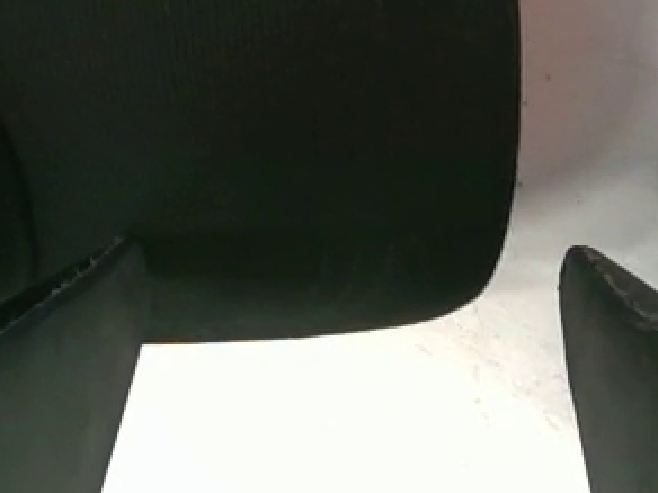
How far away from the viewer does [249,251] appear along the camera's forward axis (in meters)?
0.16

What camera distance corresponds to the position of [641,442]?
0.10m

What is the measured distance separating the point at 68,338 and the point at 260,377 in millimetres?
208

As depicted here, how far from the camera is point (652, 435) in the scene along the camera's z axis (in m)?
0.10

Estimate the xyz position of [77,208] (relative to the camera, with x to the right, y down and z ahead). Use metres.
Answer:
(-0.043, -0.007, 0.157)

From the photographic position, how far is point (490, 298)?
211 millimetres

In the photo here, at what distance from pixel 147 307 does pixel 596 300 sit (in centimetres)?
7.8

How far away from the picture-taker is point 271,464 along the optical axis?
0.34m

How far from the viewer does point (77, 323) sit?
4.83 inches

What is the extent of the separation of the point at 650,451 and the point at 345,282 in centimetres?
7.1

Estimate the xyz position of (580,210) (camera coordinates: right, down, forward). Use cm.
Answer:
(5.2, -0.8, 18.0)

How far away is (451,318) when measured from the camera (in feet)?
0.74

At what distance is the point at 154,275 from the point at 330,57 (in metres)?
0.06

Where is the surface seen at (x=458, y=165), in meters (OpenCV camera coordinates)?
(0.022, -0.014, 0.146)

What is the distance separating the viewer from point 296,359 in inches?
11.74

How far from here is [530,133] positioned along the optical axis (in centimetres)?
18.5
